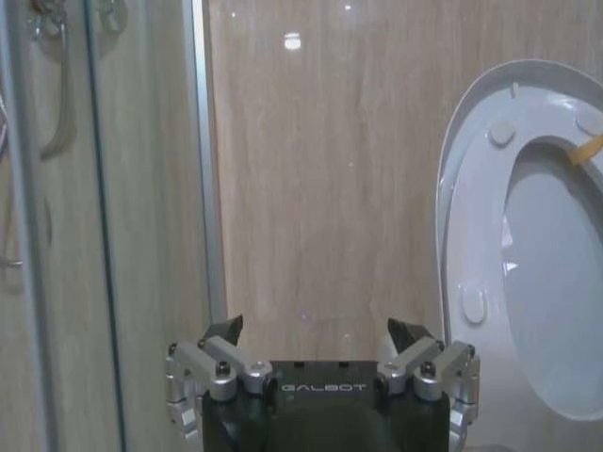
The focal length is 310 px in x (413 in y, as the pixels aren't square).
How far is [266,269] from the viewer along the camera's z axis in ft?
2.510

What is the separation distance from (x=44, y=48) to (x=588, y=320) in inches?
43.80

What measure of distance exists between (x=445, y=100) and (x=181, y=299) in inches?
27.92

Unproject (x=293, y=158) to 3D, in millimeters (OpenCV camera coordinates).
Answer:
(-28, -131, 746)

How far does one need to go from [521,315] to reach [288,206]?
0.493 meters

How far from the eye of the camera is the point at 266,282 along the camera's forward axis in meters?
0.768

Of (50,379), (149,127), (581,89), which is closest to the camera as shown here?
(50,379)

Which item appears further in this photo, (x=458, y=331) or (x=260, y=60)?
(x=260, y=60)

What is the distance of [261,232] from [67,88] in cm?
52.9

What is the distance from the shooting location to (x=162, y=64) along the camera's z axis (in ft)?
2.200

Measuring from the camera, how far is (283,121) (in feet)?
2.439

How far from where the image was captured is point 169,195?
2.194 ft

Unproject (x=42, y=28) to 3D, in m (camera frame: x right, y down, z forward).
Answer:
(-0.557, -0.322, 0.643)

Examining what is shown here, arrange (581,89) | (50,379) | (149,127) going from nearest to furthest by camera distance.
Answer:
1. (50,379)
2. (581,89)
3. (149,127)

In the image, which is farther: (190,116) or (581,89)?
(190,116)

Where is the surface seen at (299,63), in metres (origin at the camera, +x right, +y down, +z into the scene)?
(-0.014, -0.304, 0.738)

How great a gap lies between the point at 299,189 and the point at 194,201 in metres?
0.247

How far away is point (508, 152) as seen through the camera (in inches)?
17.38

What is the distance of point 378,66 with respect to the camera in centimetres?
73.0

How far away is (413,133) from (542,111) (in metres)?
0.301

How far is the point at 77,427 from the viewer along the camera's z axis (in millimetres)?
760

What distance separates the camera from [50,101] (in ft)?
2.379

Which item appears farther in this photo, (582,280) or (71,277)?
(71,277)
